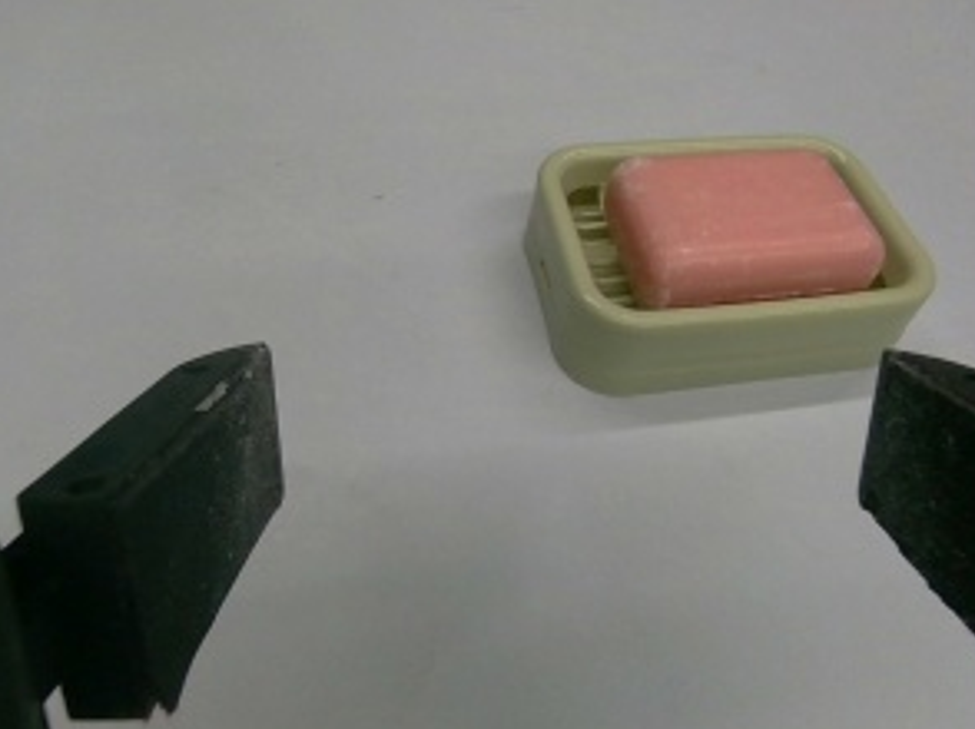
Determine the vector, in centimeters, from the camera's origin to the pink soap bar, with components along x right, y forward, z up.
(7.4, 21.7, 3.4)
